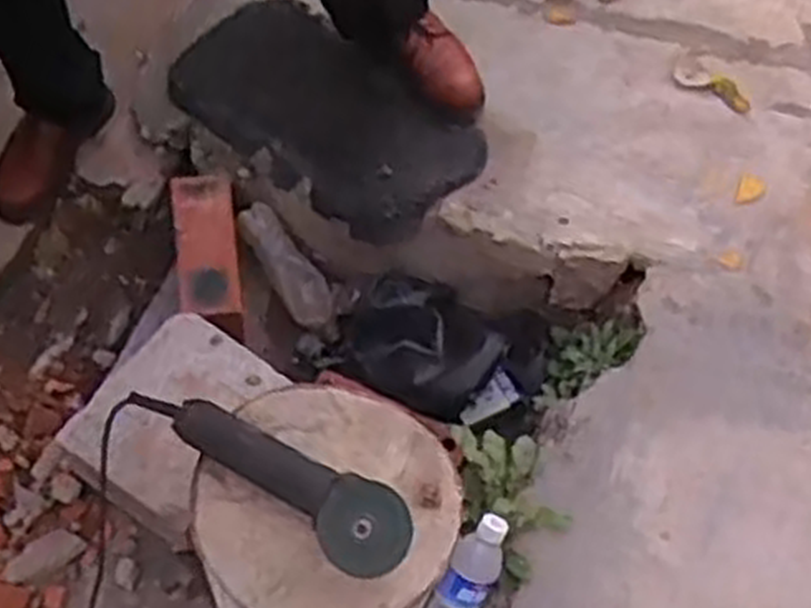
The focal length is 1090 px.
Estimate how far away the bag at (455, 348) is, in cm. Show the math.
Edge pixels: (342, 321), (541, 384)
True size ≈ 29.8 cm
Apparent size = √((541 - 342)² + (384 - 321)²) = 209 px
Depth = focal length · true size / apparent size = 1090 · 29.8 / 209 = 155.4 cm
